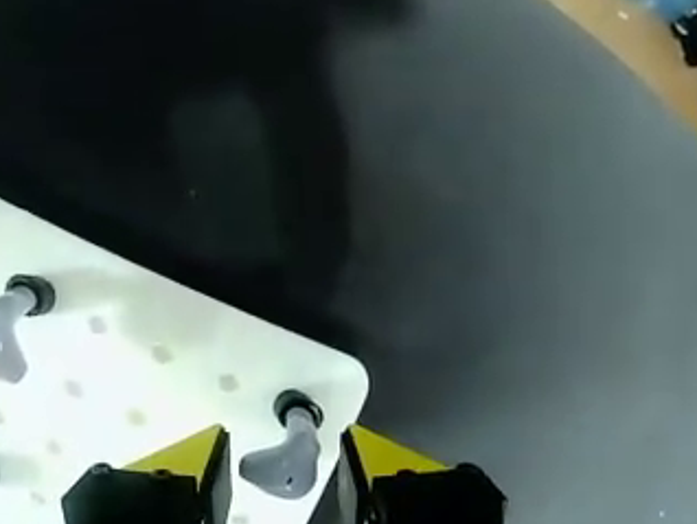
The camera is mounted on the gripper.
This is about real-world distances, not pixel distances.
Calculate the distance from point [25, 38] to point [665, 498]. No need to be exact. Estimated: 15in.
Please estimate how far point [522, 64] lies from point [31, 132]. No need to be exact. The distance is about 7in.
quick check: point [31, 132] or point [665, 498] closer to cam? Point [31, 132] is closer to the camera.
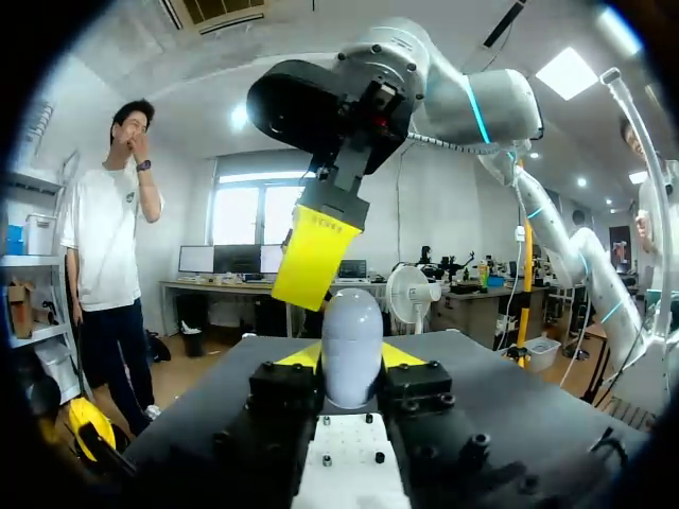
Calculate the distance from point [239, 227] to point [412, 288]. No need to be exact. Estimated: 103in.
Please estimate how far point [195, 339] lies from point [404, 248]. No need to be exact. The distance is about 103in.
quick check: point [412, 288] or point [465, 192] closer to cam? Point [412, 288] is closer to the camera.
